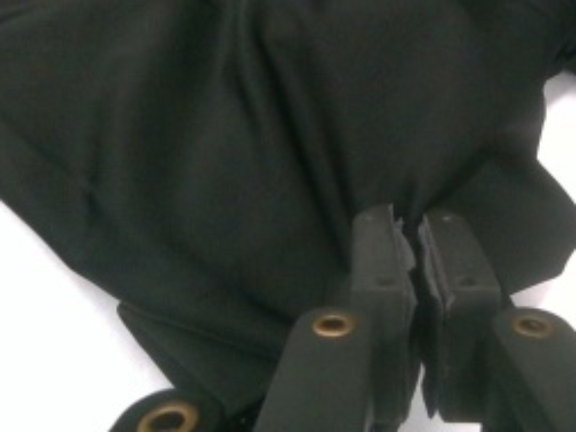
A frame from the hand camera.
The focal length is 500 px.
Operator: Camera-to-point (74, 1) range? In inches, please.
Robot: 6.9in
Operator: what's the real distance point (307, 163) to point (561, 101)
In inches, please.
Robot: 4.1in
Operator: Determine whether point (277, 353) is located at a distance greater than 1.8in from the camera.
Robot: yes
Operator: What's the z-distance of point (291, 154) from the camera? In inches, please.
Robot: 5.6in
Operator: What is the Euclidean distance between point (74, 1) and point (291, 154)? In inches, please.
Robot: 3.7in
Operator: Does point (465, 419) or point (307, 163) sit farther from the camera?
Robot: point (307, 163)
Operator: Compute the norm of the vector from point (277, 353) to point (465, 419). In inches, please.
Robot: 1.8in
